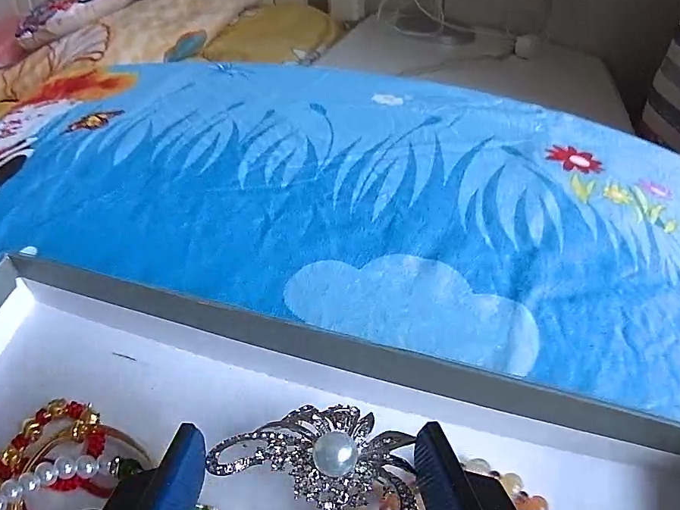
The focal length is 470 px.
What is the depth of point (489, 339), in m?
0.171
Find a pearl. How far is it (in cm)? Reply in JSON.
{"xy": [330, 464], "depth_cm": 11.6}
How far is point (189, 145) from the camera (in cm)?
26.2
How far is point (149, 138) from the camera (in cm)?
27.2
